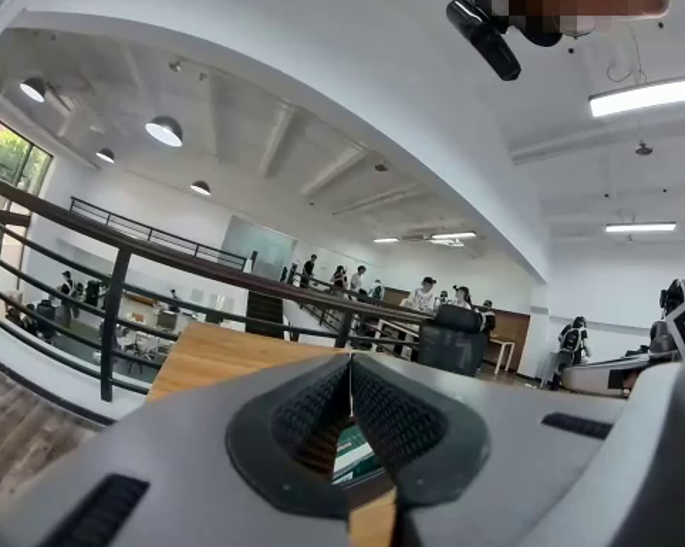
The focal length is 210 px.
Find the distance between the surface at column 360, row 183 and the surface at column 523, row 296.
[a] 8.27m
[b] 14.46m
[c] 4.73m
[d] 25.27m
c
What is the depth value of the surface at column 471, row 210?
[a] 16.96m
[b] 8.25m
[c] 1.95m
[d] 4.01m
c
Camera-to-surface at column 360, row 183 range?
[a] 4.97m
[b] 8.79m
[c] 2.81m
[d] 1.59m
a
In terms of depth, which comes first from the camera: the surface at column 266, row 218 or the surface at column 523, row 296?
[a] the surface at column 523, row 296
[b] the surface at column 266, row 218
a
